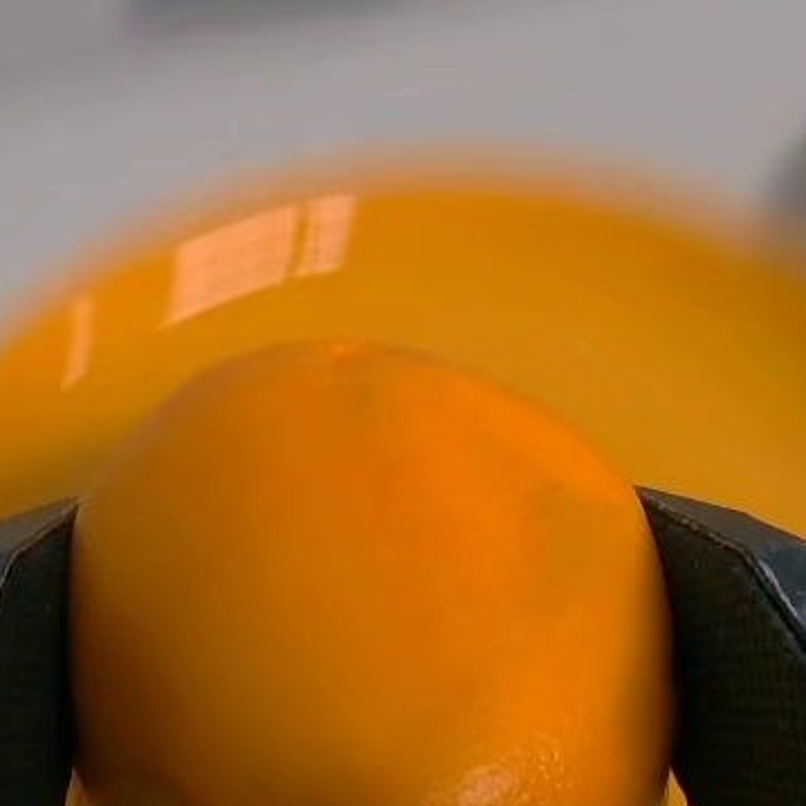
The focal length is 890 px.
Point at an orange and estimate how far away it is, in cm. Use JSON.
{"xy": [373, 627], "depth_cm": 7.2}
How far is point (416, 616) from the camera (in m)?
0.073
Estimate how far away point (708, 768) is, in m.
0.079
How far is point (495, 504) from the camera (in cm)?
8.0
